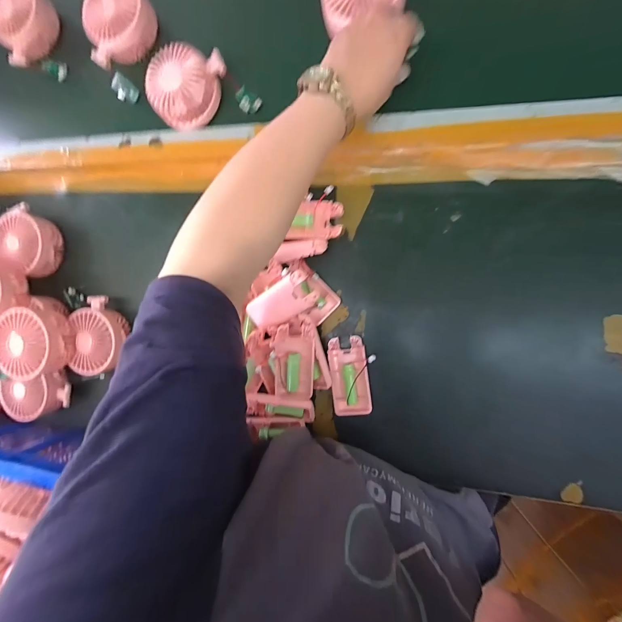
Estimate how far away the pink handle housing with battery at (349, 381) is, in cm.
35.9
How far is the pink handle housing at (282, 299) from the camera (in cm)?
33.6
